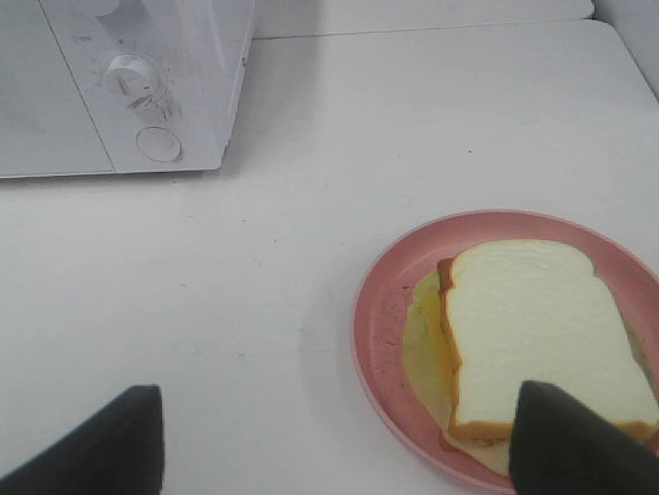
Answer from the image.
If a tool sits on the right side of the round button at (157, 143) in the camera's view and pushes it sideways, will the round button at (157, 143) move away from the gripper? yes
To push the microwave at (65, 85) off the farther of the photo's left and right edges, which side of it do I poke, left or right? left
A gripper heading camera-left to come level with the round button at (157, 143) halts here. Which error is this, stopped short or overshot? stopped short
If I poke the microwave at (65, 85) on its left side, will it slide toward the centre of the photo? yes
